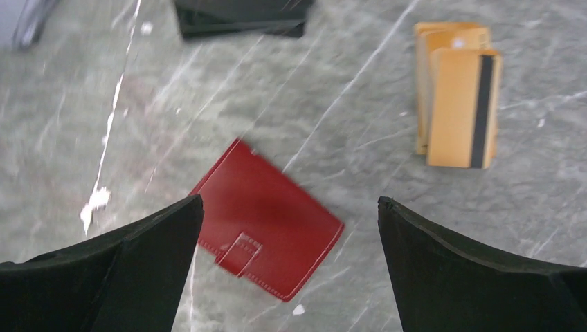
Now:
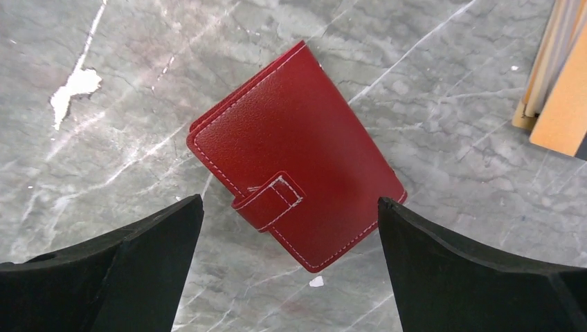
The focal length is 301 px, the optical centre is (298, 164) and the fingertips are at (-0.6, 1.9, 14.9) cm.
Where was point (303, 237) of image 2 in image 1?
[270, 275]
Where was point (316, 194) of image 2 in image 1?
[271, 241]
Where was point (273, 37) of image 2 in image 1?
[219, 138]
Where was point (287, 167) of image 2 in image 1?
[245, 227]
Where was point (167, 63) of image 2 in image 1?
[152, 173]
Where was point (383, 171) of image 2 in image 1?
[319, 213]
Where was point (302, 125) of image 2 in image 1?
[249, 195]
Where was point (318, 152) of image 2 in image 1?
[265, 211]
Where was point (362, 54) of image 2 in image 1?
[285, 134]
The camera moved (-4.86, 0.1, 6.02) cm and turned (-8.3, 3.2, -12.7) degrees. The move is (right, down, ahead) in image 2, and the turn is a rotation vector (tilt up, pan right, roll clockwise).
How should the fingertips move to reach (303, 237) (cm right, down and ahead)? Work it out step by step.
Match in image 1: (270, 275)
Lens distortion: small
Without the rotation = (270, 275) rotated by (8.3, -3.2, 12.7) degrees = (236, 218)
Disparity in x = 236 − 303 = -67 px
Pixels from centre = 236 − 298 = -62 px
Depth = (focal length × move right − pixels from centre × move ahead) / disparity = (301 × (-4.86) − (-62) × 6.02) / (-67) = (-1462.86 − (-373.24)) / (-67) = -1089.62 / (-67) = 16.3 cm
Right of the camera = (x − centre x) × depth / focal length = (303 − 298) × 16.3 / 301 = 0.3 cm
Down from the camera = (y − centre y) × depth / focal length = (237 − 164) × 16.3 / 301 = 4.0 cm
From the fingertips = (right, down, depth) − fingertips = (0.3, 4.0, 16.3) − (-0.6, 1.9, 14.9) = (0.9, 2.1, 1.4) cm
Would closing now pinch that exact spot? no
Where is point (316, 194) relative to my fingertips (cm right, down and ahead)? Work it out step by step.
Match in image 1: (271, 241)
Lens distortion: small
Without the rotation = (271, 241) rotated by (8.3, -3.2, 12.7) degrees = (244, 187)
Disparity in x = 244 − 316 = -72 px
Pixels from centre = 244 − 298 = -54 px
Depth = (focal length × move right − pixels from centre × move ahead) / disparity = (301 × (-4.86) − (-54) × 6.02) / (-72) = (-1462.86 − (-325.08)) / (-72) = -1137.78 / (-72) = 15.8 cm
Right of the camera = (x − centre x) × depth / focal length = (316 − 298) × 15.8 / 301 = 0.9 cm
Down from the camera = (y − centre y) × depth / focal length = (194 − 164) × 15.8 / 301 = 1.6 cm
From the fingertips = (right, down, depth) − fingertips = (0.9, 1.6, 15.8) − (-0.6, 1.9, 14.9) = (1.5, -0.3, 0.9) cm
Would closing now pinch that exact spot? maybe
